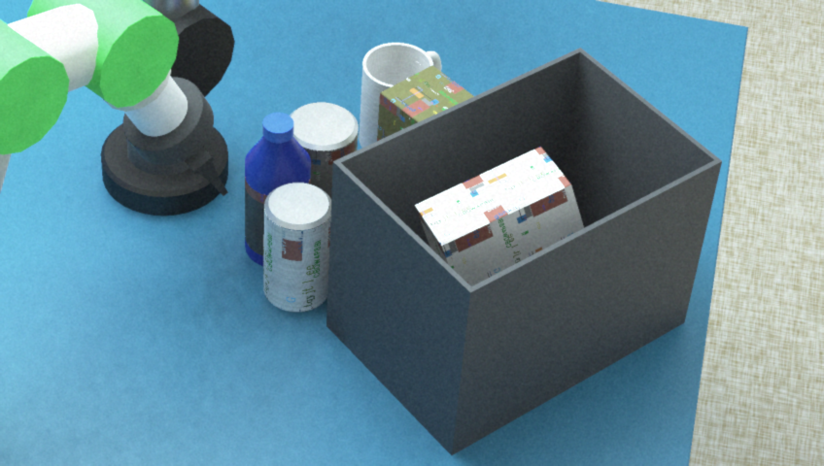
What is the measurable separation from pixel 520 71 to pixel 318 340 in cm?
48.2

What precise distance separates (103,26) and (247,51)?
561 mm

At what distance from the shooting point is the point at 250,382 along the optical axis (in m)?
1.827

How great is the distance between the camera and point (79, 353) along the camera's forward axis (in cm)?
184.1

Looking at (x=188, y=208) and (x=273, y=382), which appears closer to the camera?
(x=273, y=382)

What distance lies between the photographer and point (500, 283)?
164.7 centimetres

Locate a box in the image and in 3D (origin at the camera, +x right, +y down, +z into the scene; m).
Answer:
(500, 216), at (0.080, -0.014, 1.712)

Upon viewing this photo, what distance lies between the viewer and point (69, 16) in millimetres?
1622

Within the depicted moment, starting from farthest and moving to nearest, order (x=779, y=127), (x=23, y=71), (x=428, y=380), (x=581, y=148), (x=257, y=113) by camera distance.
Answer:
(x=779, y=127)
(x=257, y=113)
(x=581, y=148)
(x=428, y=380)
(x=23, y=71)

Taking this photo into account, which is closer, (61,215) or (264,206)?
(264,206)

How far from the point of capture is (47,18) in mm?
1607

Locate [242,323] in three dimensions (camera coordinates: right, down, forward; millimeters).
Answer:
(-167, 90, 1882)

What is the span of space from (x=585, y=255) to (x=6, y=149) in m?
0.519

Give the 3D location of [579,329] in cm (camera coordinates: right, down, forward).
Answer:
(15.7, 9.1, 178.7)

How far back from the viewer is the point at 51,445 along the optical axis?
69.24 inches

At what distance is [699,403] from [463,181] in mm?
1068

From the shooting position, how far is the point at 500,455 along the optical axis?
1.781m

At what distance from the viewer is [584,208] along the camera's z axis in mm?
1972
